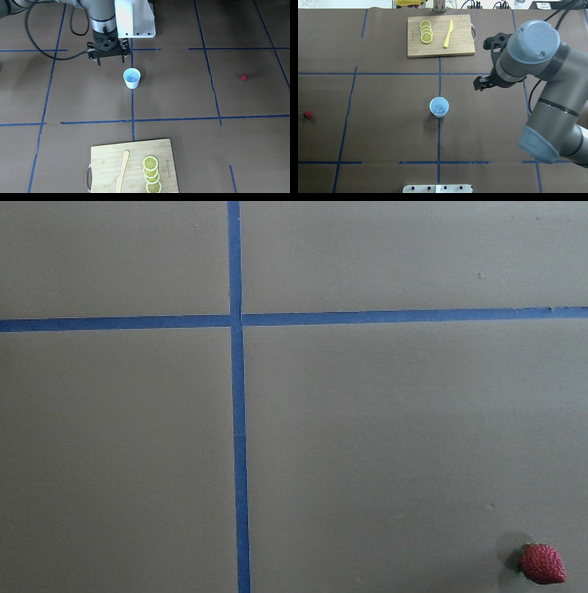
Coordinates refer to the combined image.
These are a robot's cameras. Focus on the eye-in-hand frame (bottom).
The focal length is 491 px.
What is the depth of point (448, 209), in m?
0.412
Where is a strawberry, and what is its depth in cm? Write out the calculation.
Position in the image: (543, 564)
Endpoints: (543, 543), (543, 583)
Apparent size = 583 − 543 = 40 px
True size ≈ 3.0 cm
Distance from the camera = focal length × true size ÷ apparent size = 491 × 3.0 ÷ 40 = 36.8 cm
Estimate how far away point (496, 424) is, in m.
0.407
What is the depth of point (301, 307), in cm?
40.4
